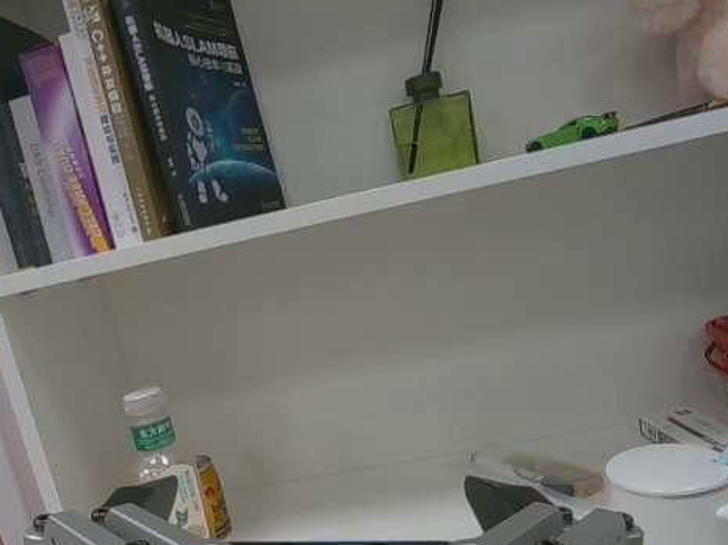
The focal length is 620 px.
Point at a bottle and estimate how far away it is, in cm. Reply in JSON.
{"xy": [432, 127], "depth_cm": 67.6}
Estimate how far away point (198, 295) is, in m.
0.780
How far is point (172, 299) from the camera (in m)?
0.784
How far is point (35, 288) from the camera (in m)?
0.552
